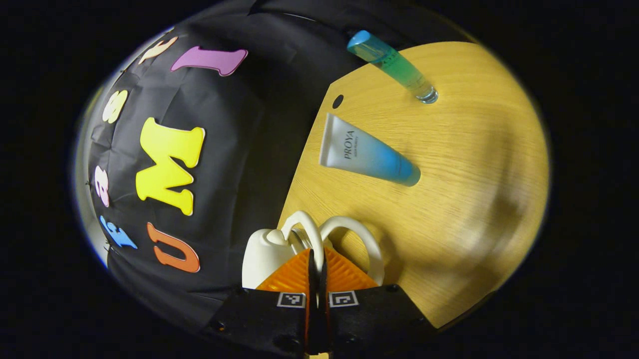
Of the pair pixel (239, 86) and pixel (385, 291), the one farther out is pixel (239, 86).
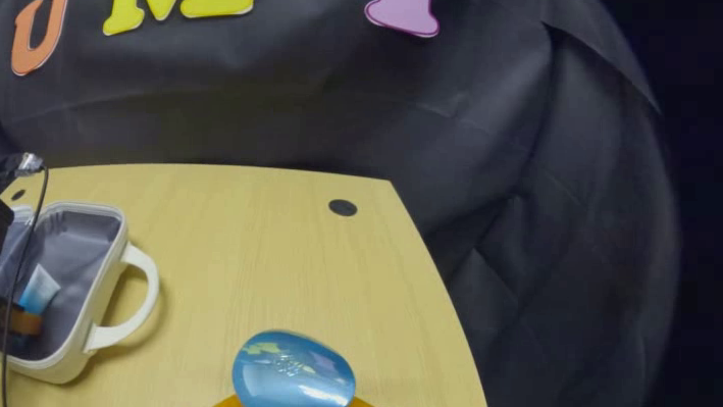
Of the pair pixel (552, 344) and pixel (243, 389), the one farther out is pixel (552, 344).
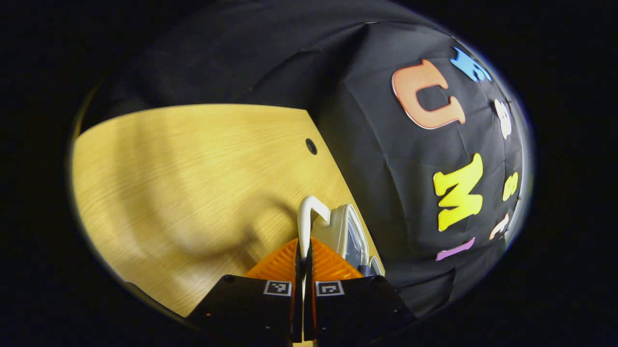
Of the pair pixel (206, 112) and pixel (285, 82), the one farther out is pixel (285, 82).
